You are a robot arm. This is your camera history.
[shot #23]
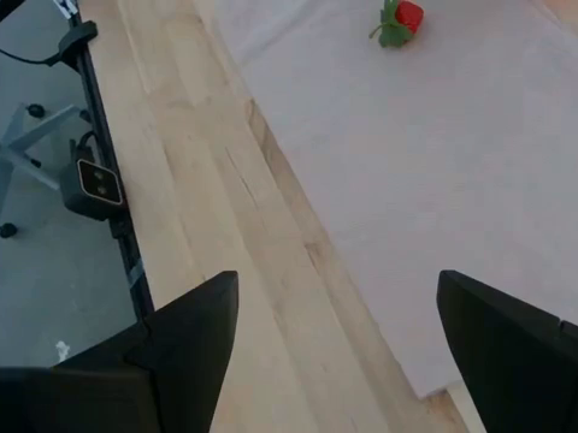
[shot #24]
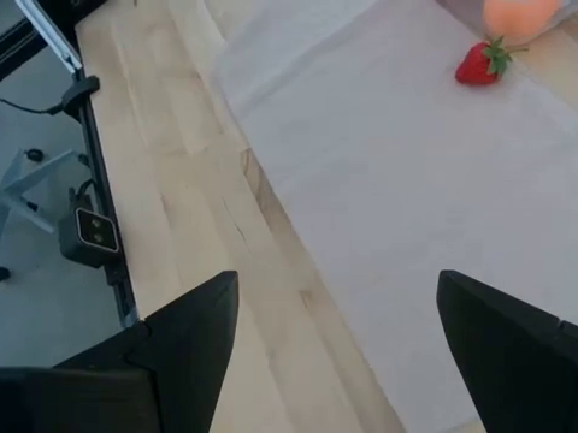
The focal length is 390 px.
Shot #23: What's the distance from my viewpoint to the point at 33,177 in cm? It's 191.9 centimetres away.
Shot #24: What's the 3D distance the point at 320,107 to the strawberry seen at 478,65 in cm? 14.2 centimetres
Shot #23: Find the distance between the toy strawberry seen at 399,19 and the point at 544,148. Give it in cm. It comes to 15.1 centimetres.
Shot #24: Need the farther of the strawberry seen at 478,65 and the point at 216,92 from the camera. Probably the point at 216,92.
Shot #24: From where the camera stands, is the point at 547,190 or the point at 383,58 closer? I'd say the point at 547,190.
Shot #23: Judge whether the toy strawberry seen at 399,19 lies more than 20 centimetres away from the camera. Yep
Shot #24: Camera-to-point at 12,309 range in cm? Approximately 174.0 centimetres.
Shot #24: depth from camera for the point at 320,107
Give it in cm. I'd say 37.8 centimetres.
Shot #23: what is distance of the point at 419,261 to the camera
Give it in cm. That's 27.7 centimetres.
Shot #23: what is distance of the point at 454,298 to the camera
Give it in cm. I'd say 9.6 centimetres.
